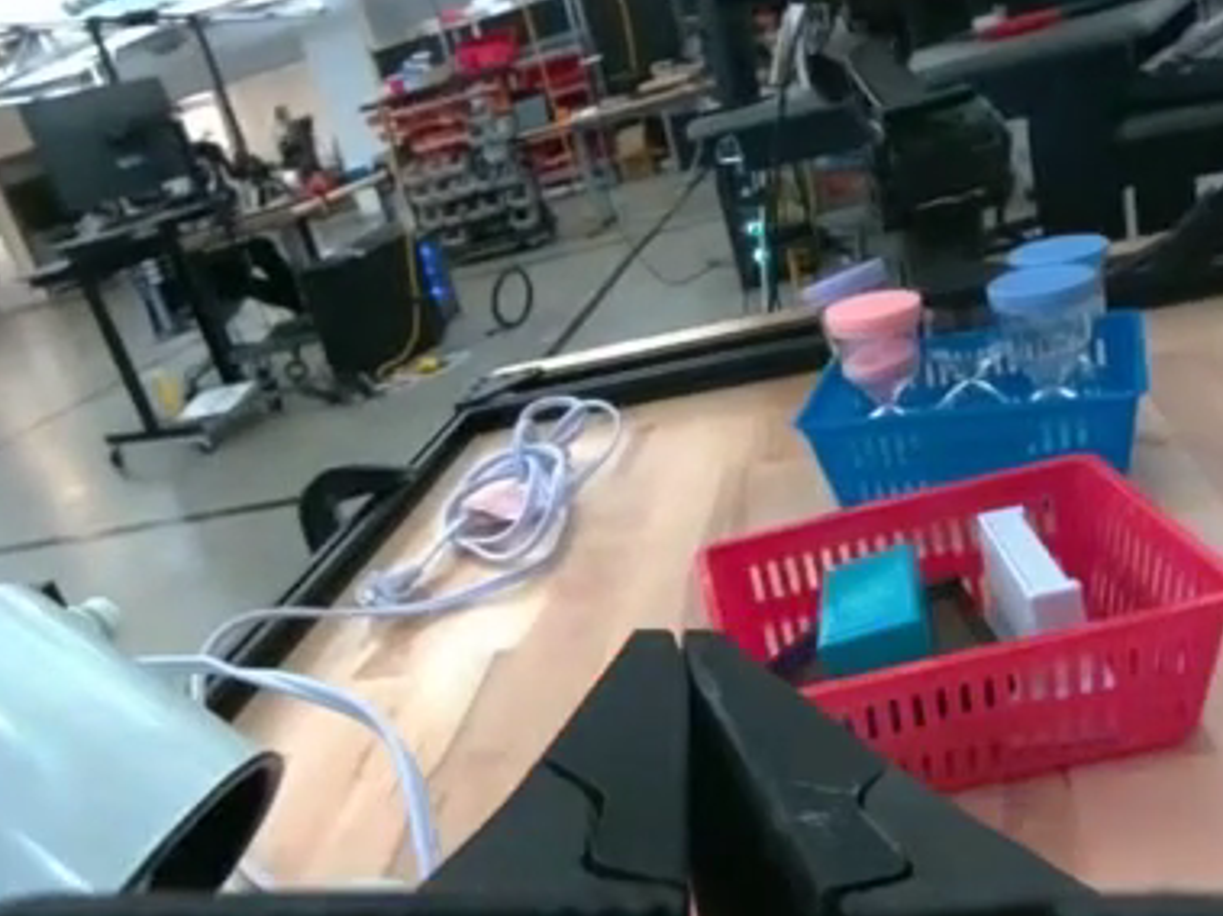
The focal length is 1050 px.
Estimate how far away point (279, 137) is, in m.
4.773
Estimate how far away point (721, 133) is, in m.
1.116
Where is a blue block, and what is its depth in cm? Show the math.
Pixel: (876, 637)
Edge pixels: (821, 620), (923, 603)
Apparent size = √((923 - 821)² + (620 - 603)²) = 103 px
Actual size ≈ 3.4 cm
Distance = focal length × actual size / apparent size = 1050 × 3.4 / 103 = 34.7 cm
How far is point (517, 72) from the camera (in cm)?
478.6
